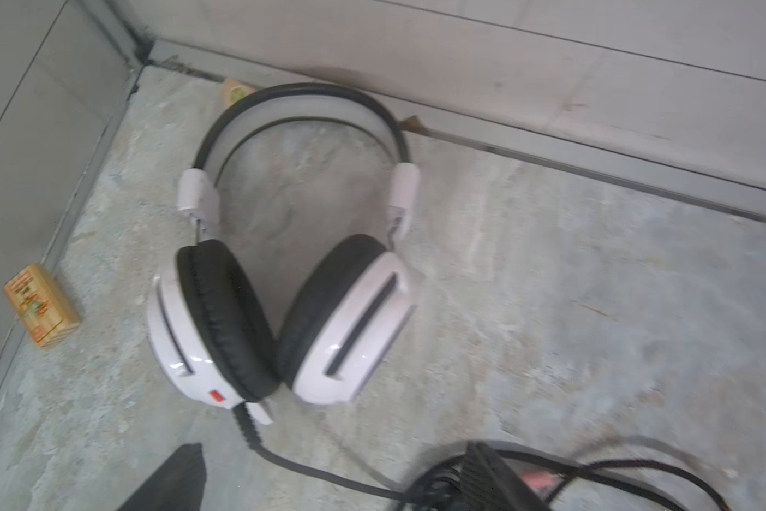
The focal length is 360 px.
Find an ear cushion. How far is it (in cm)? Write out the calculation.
Location: (225, 308)
Edges: (195, 245), (265, 396)
Size in the image = sqrt((265 - 195)^2 + (396 - 245)^2) = 166 px
Actual size: about 8.9 cm
Distance from the camera = focal length * actual size / size in the image = 360 * 8.9 / 166 = 19.3 cm
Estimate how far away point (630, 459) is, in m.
0.238
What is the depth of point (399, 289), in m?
0.203
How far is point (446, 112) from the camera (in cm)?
32.3
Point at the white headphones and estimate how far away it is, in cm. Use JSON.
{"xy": [221, 356], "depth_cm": 18.7}
